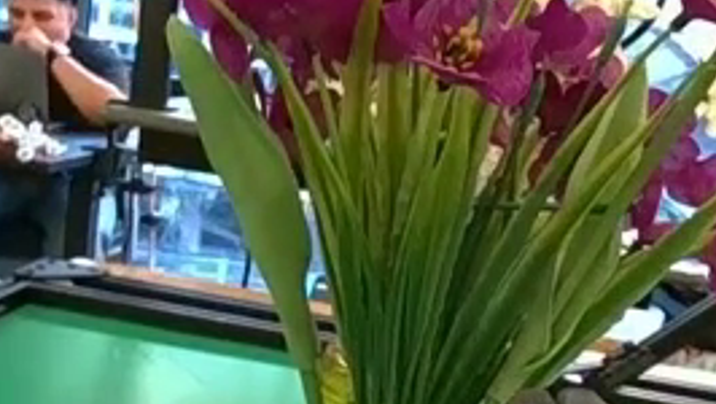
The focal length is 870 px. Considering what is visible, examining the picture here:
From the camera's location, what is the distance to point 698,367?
822mm

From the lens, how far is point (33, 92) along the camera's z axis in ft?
7.72

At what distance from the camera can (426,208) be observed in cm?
21.0

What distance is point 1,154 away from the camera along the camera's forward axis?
2019 millimetres

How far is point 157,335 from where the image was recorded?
0.76 m

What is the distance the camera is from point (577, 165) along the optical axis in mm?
206

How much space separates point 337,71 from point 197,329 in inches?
23.79

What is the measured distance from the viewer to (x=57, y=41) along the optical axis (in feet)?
8.76

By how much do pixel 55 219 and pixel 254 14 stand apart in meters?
2.28

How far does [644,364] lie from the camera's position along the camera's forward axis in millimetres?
737

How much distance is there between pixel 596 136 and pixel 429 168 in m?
0.04

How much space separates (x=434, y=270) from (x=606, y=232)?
0.04 m

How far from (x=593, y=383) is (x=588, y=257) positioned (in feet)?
1.86

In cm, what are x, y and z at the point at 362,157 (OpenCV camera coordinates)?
(0.2, -1.0, 20.9)

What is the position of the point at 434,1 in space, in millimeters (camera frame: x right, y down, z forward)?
(17, -43, 194)

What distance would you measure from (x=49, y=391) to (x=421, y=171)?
48.9 centimetres

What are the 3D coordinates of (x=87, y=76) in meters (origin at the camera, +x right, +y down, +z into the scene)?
(-0.714, -0.330, 2.494)

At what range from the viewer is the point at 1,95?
7.715 ft
